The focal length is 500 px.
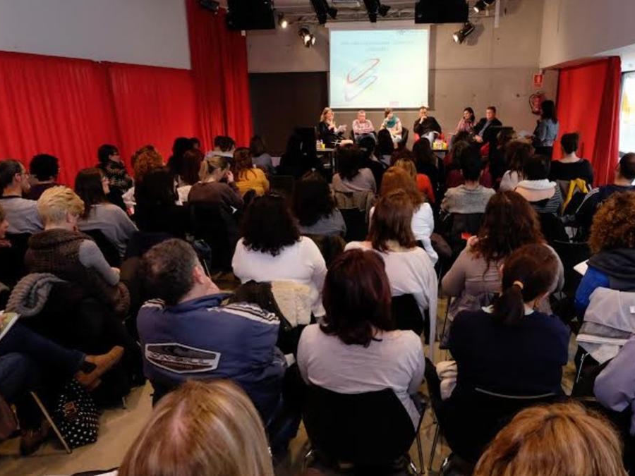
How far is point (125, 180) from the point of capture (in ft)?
16.6

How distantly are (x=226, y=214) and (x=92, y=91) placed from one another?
3.59 metres

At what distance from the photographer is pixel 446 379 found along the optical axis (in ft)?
6.43

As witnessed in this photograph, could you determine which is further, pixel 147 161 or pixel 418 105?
pixel 418 105

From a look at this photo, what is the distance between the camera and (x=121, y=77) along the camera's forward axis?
7.06 metres

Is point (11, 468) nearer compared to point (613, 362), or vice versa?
point (613, 362)

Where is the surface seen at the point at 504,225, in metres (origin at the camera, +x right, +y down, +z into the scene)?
(0.95, -0.06, 2.45)

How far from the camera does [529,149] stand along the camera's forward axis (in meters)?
4.36

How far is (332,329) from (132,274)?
6.20 ft

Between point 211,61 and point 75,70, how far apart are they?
3877 millimetres

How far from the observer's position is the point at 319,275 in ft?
8.70

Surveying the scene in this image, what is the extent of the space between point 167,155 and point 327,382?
7245 mm

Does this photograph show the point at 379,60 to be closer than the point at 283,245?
No

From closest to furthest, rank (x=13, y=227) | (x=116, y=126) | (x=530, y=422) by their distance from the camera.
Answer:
(x=530, y=422)
(x=13, y=227)
(x=116, y=126)

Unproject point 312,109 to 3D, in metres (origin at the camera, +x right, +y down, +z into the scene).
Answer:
(-0.10, -2.89, 11.22)

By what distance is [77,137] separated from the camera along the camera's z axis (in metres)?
6.29

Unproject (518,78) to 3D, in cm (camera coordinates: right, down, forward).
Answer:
(427, -339, 1024)

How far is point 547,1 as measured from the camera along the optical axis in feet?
31.5

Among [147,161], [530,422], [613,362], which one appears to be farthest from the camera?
[147,161]

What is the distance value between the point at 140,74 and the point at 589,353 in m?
7.22

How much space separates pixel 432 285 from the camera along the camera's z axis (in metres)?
2.61

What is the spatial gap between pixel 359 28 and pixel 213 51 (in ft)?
9.98

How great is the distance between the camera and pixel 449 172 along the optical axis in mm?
5139
